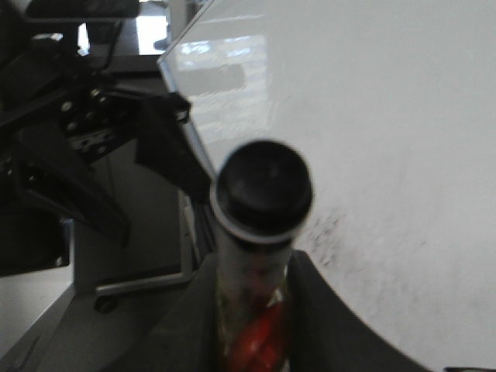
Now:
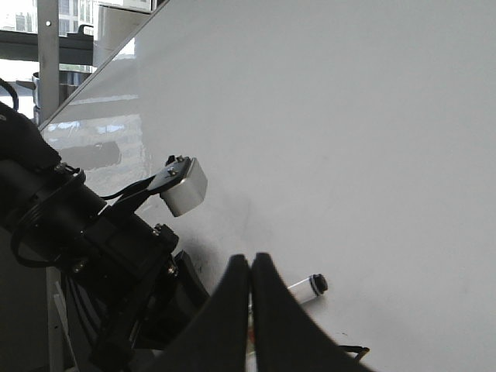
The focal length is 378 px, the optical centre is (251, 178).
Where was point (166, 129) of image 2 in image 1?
[296, 52]
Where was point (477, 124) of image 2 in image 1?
out of view
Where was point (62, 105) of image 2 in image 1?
[191, 25]
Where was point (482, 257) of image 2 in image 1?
out of view
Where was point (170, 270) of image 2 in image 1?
moved
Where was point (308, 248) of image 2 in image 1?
out of view
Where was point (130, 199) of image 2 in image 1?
moved
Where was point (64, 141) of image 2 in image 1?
[192, 64]
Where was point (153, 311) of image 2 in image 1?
moved
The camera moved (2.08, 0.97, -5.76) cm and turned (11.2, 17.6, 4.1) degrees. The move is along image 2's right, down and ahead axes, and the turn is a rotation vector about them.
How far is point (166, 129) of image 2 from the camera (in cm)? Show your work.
In image 1: (296, 52)
Lens distortion: small
Without the rotation = (296, 52) rotated by (-11.2, -17.6, -4.1) degrees = (173, 131)
Parallax in x = 173 - 166 = 7 px, too small to triangulate
Depth ≈ 55.0 cm
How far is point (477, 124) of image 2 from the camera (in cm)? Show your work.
In image 1: out of view, so can't triangulate
Depth ≈ 28.7 cm
